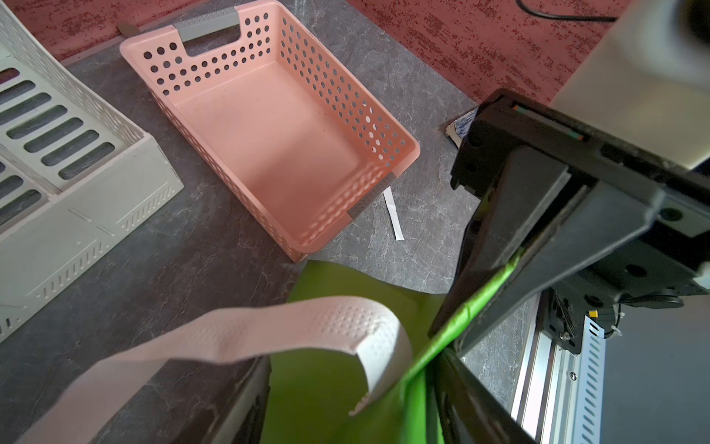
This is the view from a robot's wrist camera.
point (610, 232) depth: 9 centimeters
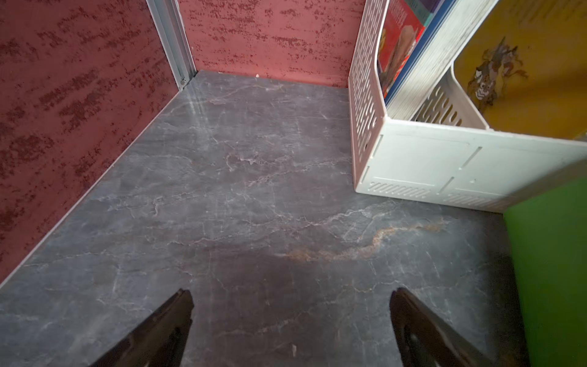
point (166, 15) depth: 34 centimeters
